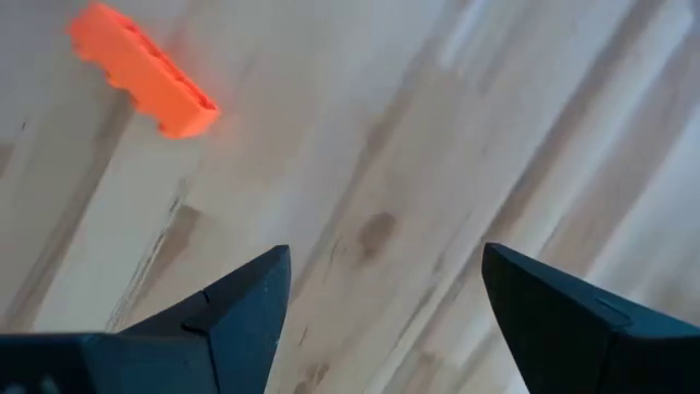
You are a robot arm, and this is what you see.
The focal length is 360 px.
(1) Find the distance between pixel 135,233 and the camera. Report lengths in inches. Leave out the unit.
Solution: 8.1
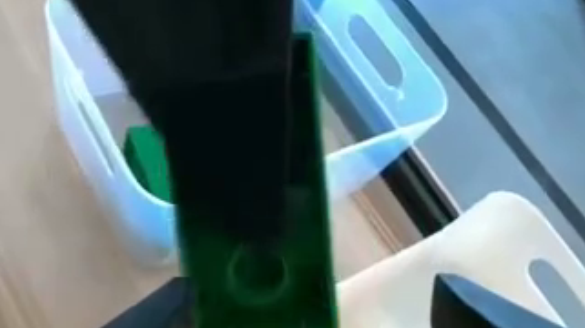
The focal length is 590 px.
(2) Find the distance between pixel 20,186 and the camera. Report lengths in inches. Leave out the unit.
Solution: 12.3
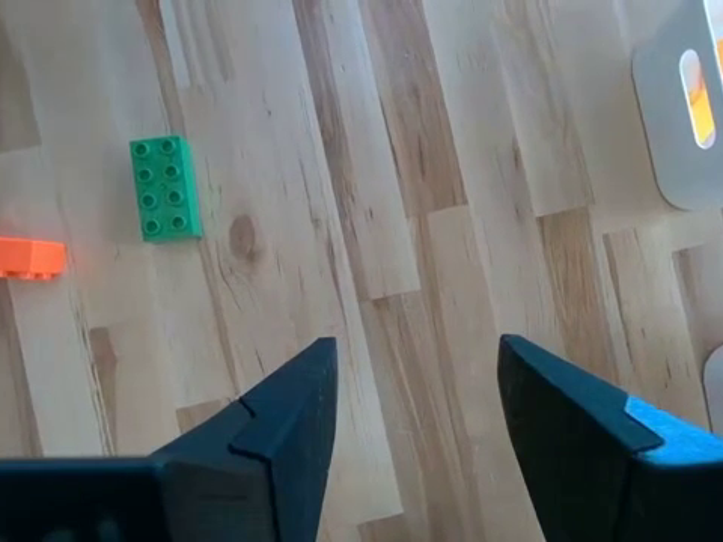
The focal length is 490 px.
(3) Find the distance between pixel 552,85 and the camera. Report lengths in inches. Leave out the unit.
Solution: 13.4
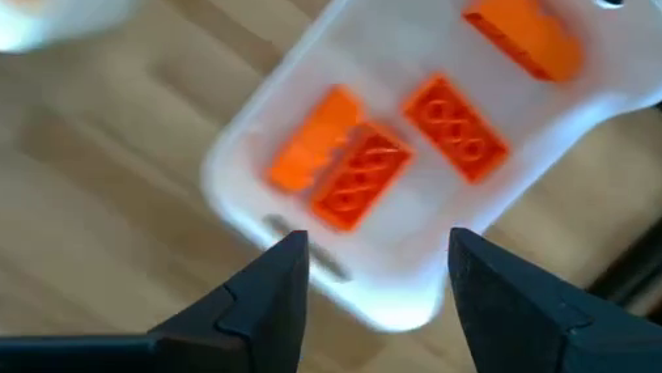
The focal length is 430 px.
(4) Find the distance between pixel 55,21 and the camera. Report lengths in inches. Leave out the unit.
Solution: 7.1
